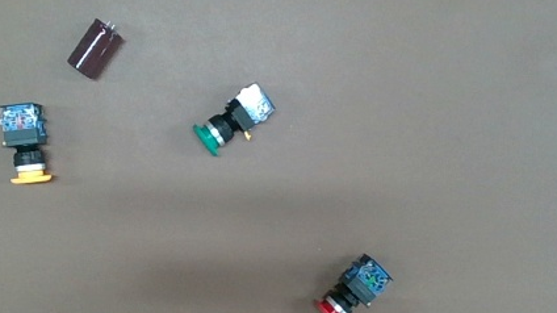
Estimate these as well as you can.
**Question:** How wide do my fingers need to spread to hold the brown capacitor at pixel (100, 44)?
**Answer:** Something like 3.1 centimeters.

